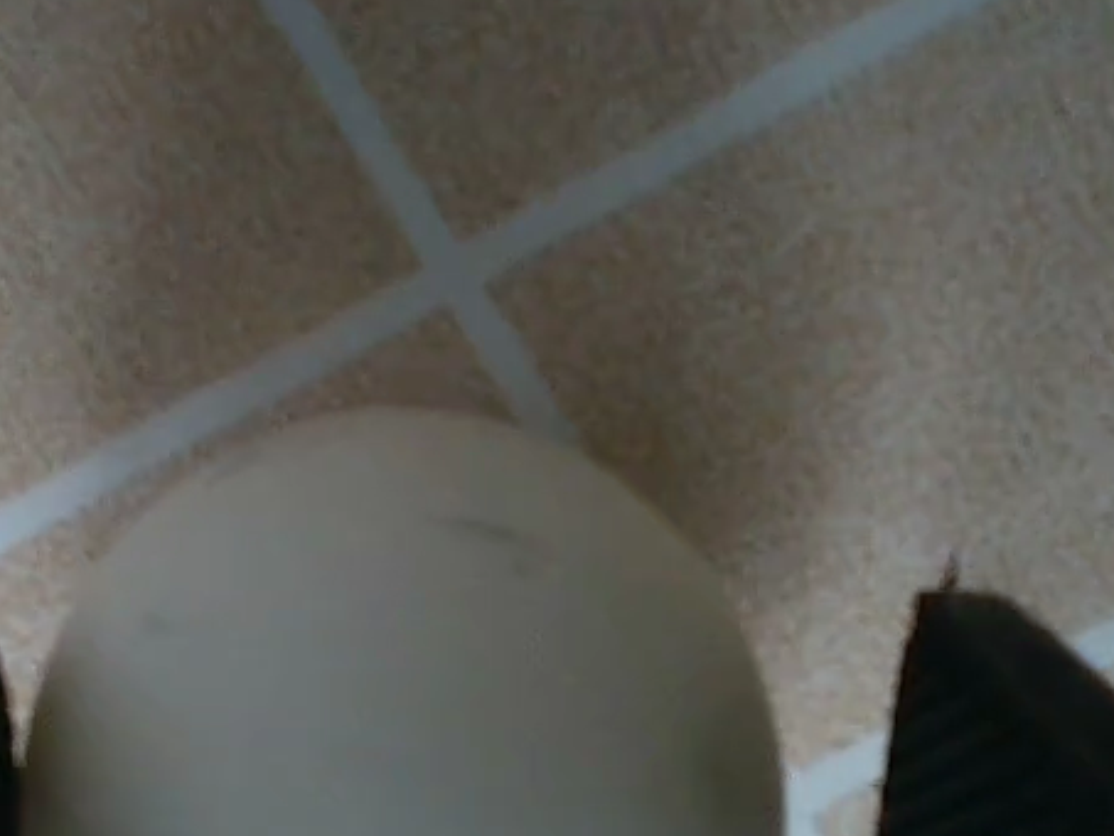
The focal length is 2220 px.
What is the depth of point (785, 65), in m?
0.127
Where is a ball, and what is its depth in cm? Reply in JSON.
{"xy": [402, 738], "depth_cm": 10.3}
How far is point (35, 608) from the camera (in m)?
0.138
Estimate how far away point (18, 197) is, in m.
0.132
